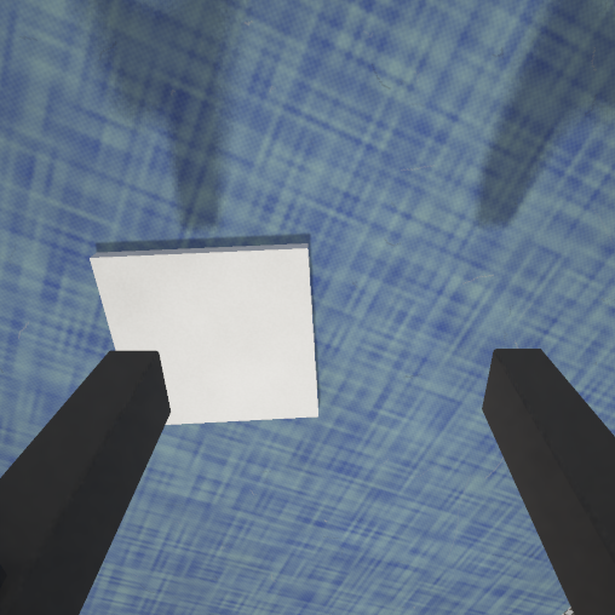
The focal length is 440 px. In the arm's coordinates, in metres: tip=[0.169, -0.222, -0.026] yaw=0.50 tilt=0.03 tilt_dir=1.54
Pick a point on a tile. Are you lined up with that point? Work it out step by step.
Tile: pixel (218, 327)
Where the gripper would land: (325, 294)
Offset right in the image ≈ -0.032 m
Offset up in the image ≈ -0.008 m
Image right, in the arm's axes = (cos(yaw), sin(yaw)) = (cos(0.50), sin(0.50)) = (0.878, 0.479)
Image up, in the arm's axes = (-sin(yaw), cos(yaw)) = (-0.479, 0.878)
Move = offset right · image right + offset up · image up = -0.032 · (0.878, 0.479) + (-0.008) · (-0.479, 0.878) = (-0.024, -0.022) m
New position = tip + move = (0.169, -0.222) + (-0.024, -0.022) = (0.145, -0.244) m
Distance to move = √((-0.024)² + (-0.022)²) = 0.033 m
Lined up (within 0.02 m)? 0.033 ≥ 0.02, so no
